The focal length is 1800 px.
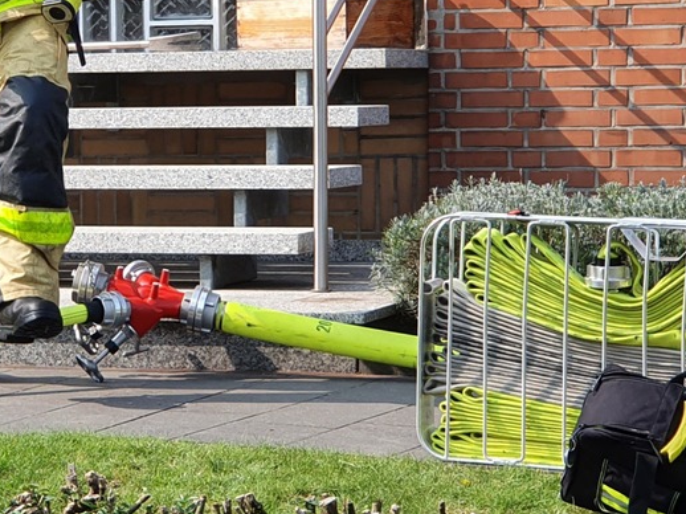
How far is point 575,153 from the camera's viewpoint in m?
8.36

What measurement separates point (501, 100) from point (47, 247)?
9.88 ft

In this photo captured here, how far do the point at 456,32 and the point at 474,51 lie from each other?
12 cm

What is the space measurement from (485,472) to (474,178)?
4029 millimetres

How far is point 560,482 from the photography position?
159 inches

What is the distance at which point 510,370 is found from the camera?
466 cm

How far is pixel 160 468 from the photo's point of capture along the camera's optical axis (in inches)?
178

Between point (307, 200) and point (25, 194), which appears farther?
point (307, 200)

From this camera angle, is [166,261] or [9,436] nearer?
[9,436]

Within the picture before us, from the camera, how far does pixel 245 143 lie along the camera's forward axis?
8.76 m

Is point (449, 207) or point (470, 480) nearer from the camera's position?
point (470, 480)

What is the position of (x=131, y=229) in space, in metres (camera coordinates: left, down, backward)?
(0.88, -0.11, -7.45)

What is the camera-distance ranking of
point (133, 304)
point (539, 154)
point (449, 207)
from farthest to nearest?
point (539, 154) > point (449, 207) > point (133, 304)

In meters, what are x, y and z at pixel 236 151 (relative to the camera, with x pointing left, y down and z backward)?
(0.52, -0.52, -8.77)

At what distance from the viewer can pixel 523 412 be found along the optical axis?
4.58 metres

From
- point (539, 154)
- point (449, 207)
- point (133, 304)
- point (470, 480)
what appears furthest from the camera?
point (539, 154)

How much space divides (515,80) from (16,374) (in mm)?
2950

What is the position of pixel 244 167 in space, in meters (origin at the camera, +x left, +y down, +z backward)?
(0.41, -0.37, -7.40)

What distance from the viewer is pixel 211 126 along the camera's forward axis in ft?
25.4

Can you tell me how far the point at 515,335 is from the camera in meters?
4.65

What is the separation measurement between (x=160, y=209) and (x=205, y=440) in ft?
13.4

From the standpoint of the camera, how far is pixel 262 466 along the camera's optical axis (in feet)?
14.8

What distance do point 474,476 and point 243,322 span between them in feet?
4.93
